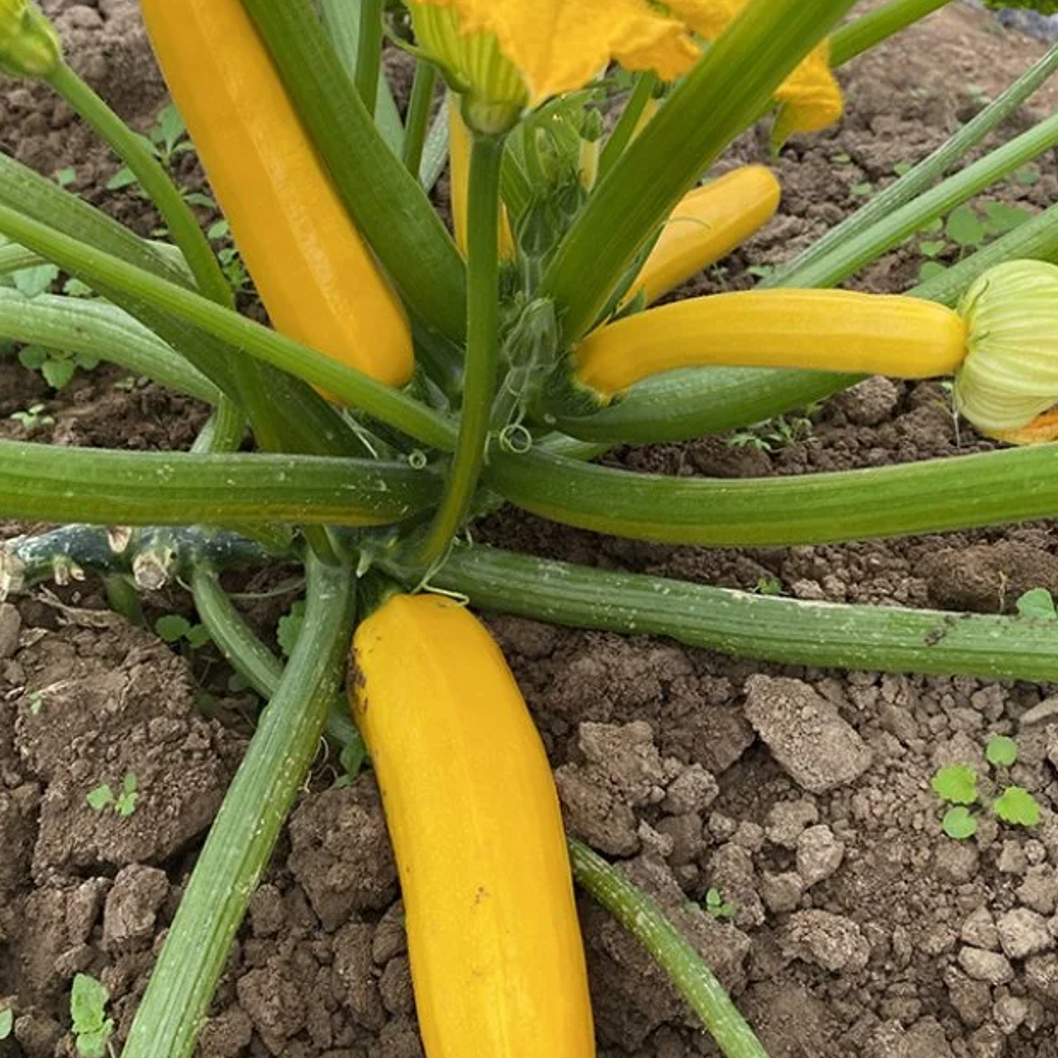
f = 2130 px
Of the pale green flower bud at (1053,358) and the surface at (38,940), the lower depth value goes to the pale green flower bud at (1053,358).
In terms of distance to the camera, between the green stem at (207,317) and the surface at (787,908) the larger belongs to the surface at (787,908).
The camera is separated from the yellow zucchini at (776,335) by 672 millimeters.
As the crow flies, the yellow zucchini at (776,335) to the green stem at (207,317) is 180 millimeters.
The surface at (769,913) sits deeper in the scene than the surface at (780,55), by 190 millimeters.
